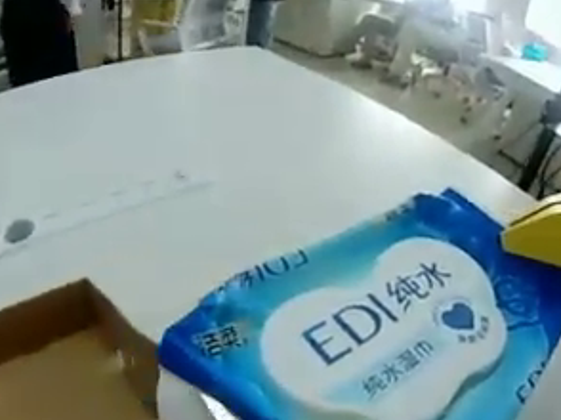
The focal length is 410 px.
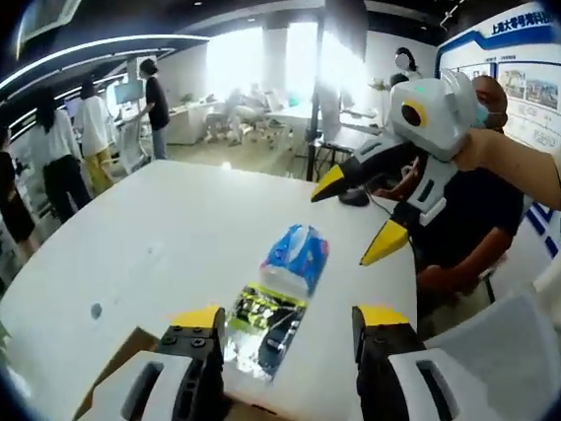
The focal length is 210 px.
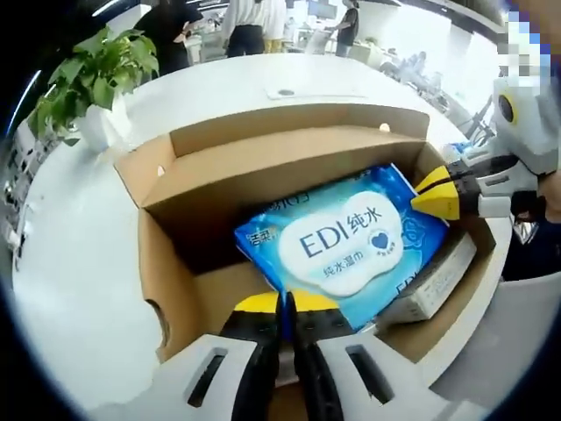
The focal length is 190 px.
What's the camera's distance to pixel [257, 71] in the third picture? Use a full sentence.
Seen from the camera, pixel [257, 71] in the third picture lies at a depth of 49 centimeters.

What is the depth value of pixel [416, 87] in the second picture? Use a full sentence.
Pixel [416, 87] in the second picture sits 13 centimeters from the camera.

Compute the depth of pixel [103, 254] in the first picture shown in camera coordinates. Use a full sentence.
The z-distance from the camera to pixel [103, 254] in the first picture shown is 38 centimeters.

